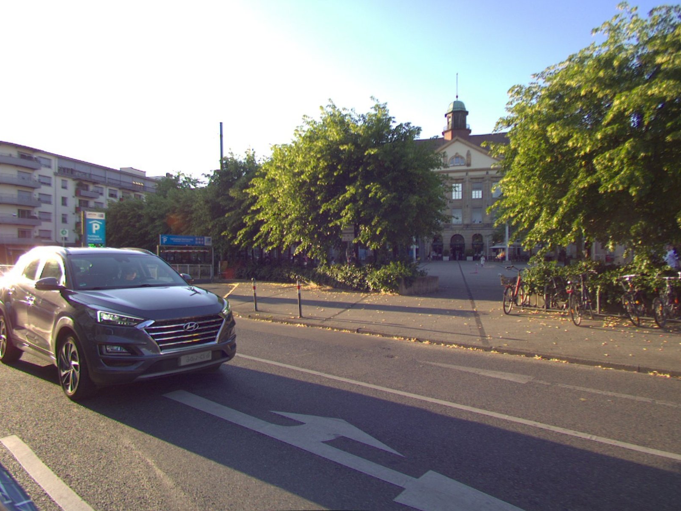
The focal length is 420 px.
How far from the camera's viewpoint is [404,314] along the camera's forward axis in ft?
37.6

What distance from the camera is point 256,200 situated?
80.3 ft

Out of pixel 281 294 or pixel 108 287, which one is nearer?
pixel 108 287

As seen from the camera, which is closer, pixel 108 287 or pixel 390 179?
pixel 108 287

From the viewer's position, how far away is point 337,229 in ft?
61.8

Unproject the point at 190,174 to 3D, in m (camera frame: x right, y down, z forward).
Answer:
(-23.67, -12.40, 66.23)

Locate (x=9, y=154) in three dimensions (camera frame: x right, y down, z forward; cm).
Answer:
(-4856, -1435, 6059)

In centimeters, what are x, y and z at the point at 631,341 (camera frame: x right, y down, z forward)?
(507, 146, 759)

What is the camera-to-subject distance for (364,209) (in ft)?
54.2

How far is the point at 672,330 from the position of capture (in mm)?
8416

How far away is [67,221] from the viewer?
70053mm

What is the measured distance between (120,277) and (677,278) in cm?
1120

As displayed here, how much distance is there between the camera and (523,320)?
32.1ft

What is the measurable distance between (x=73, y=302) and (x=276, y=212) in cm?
1672

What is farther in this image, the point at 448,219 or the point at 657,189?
the point at 448,219

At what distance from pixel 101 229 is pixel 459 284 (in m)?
19.2

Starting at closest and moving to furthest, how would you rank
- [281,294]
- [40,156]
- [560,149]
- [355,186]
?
[560,149] < [355,186] < [281,294] < [40,156]

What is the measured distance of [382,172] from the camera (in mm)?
16555

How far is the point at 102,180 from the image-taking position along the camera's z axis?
7732 cm

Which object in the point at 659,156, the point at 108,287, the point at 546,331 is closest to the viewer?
the point at 108,287

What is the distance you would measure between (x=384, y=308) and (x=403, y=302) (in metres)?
1.23

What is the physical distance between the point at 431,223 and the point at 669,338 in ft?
31.7

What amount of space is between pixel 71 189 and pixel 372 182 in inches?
2844
